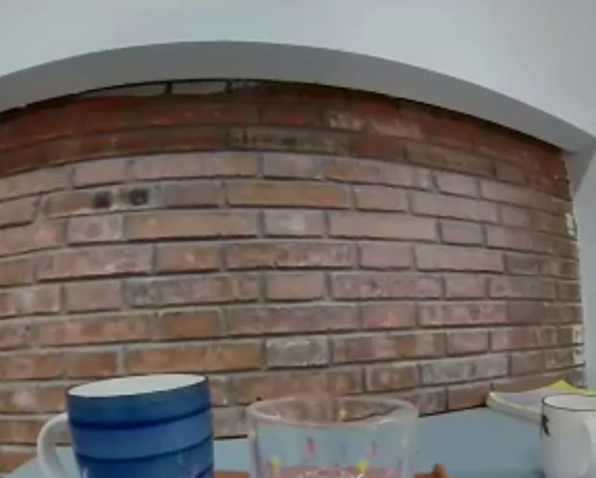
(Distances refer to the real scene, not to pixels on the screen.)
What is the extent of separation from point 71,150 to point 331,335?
2.016 ft

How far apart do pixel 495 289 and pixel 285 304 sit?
457mm

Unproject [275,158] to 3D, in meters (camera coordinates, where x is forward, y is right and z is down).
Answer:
(0.621, -0.043, -0.152)

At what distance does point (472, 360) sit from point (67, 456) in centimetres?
77.9

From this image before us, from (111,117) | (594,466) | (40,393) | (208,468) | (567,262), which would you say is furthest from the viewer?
(567,262)

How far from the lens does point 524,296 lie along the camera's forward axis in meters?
0.620

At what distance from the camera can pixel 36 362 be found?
453 mm

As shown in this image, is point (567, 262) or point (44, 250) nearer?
point (44, 250)

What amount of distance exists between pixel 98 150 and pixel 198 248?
0.286 m

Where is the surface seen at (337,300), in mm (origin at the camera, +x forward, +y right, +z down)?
(555, 70, 107)

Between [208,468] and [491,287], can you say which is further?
[491,287]

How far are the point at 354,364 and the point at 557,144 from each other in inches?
31.33

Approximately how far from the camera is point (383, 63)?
1.870 feet

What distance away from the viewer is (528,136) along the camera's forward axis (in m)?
0.762

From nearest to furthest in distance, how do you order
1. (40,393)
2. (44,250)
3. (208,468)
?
(208,468), (40,393), (44,250)

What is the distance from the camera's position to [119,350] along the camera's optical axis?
1.577 feet

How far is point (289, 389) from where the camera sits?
49.5 centimetres

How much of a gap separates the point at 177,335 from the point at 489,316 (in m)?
0.621

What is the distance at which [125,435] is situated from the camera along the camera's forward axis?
0.106 m

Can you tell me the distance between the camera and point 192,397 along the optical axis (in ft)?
0.426

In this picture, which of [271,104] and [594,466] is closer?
[594,466]

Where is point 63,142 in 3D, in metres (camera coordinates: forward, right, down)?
(0.581, -0.458, -0.217)

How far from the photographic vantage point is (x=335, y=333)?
53.7 centimetres
